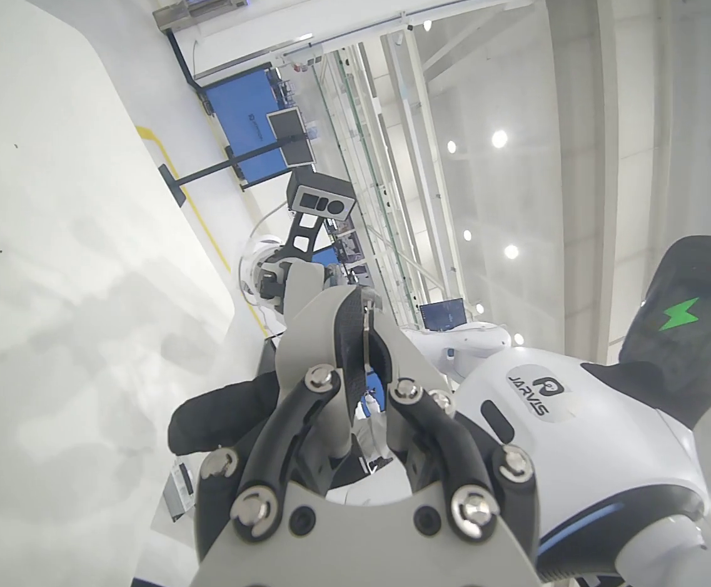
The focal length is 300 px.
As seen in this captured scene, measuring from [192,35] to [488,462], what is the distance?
16.620ft

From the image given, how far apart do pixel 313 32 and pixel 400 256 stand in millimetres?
4098

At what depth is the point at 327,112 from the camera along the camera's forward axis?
18.464 feet

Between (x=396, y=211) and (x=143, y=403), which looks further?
(x=396, y=211)

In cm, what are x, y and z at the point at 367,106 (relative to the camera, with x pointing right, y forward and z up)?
(21.5, 549.0, 339.2)

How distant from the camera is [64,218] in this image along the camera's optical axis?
0.340 metres

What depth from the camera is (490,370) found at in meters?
0.438

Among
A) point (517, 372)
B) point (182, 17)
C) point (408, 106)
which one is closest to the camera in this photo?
point (517, 372)

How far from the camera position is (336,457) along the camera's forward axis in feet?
0.314

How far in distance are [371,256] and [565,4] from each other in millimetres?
4741

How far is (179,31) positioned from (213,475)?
5.131 meters

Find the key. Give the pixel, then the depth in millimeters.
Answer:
(366,335), 116 millimeters

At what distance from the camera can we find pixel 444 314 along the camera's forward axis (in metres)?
5.198

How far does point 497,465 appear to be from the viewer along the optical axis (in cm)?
6.9

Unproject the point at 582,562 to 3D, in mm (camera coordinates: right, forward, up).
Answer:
(242, 271, -286)

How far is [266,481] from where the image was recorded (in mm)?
64

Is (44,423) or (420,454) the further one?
(44,423)

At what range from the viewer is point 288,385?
0.343ft
